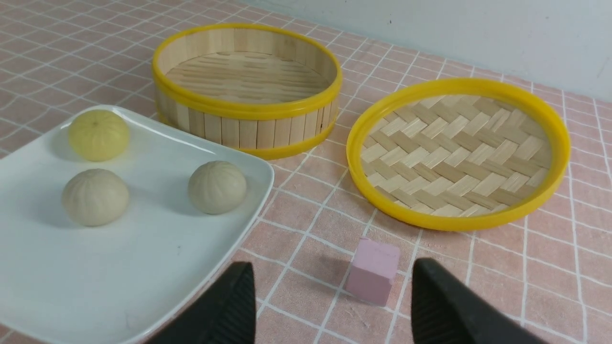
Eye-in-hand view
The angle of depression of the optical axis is 38°.
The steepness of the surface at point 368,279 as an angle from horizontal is 88°.
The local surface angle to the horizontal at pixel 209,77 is 0°.
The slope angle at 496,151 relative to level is 29°.
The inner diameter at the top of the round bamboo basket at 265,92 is 21.3 centimeters.
